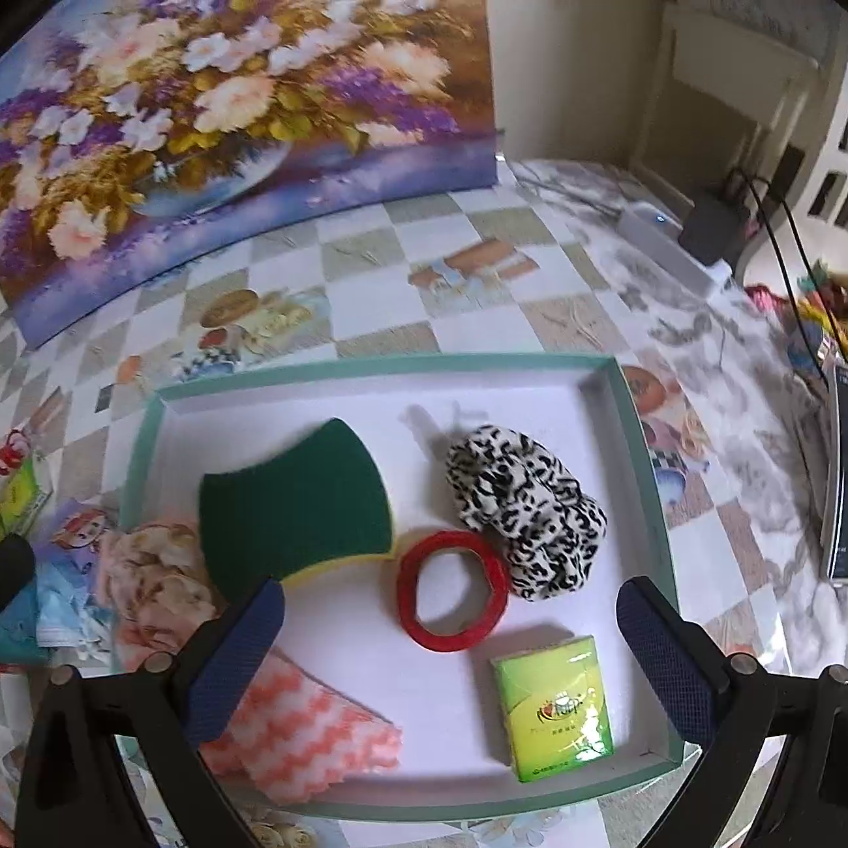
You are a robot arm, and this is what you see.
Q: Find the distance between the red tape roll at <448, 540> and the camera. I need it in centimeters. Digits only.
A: 18.5
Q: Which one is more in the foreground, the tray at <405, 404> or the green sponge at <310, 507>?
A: green sponge
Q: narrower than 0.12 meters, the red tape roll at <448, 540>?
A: yes
